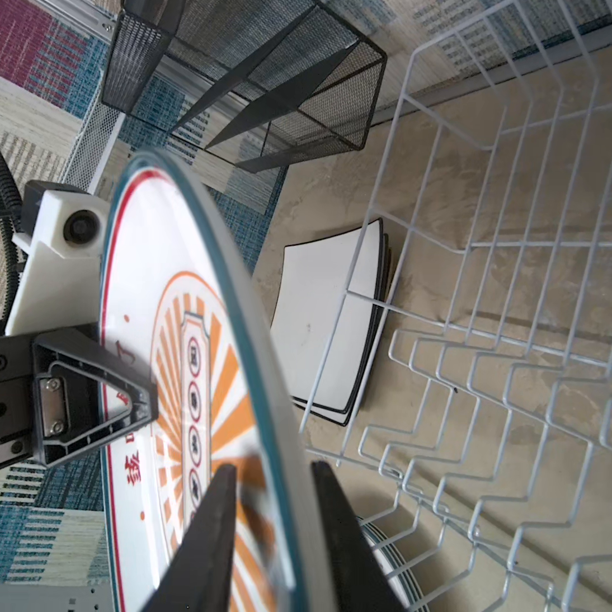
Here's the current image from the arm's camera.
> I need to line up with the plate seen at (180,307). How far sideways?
1.3in to the left.
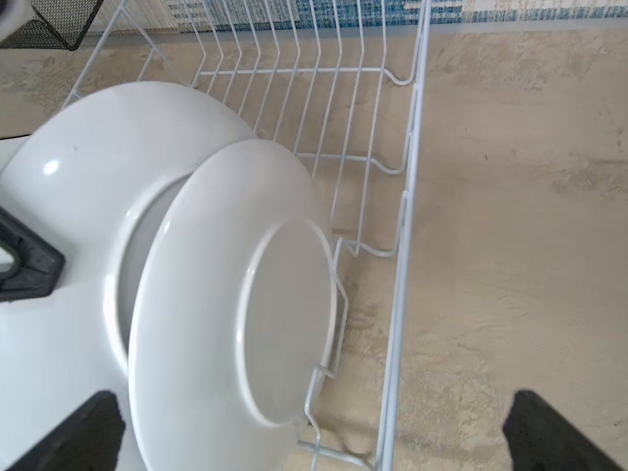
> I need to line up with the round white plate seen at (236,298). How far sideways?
1.4in to the left.
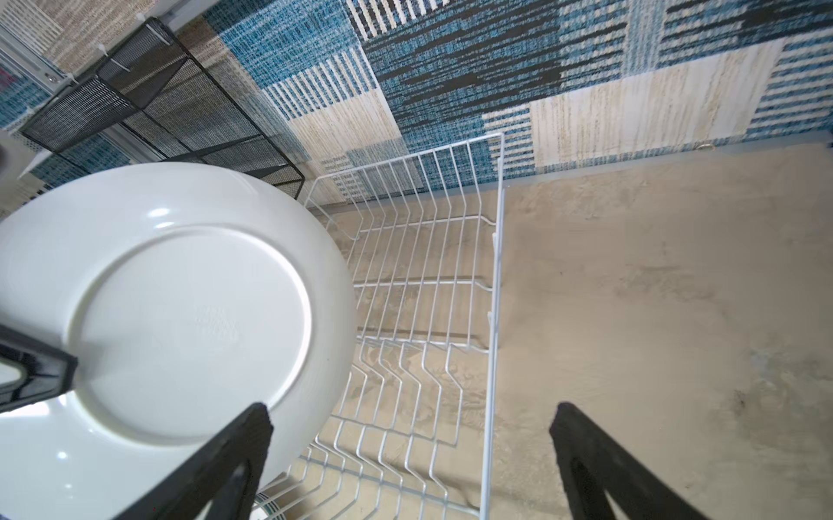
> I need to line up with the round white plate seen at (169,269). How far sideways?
5.4in to the left.
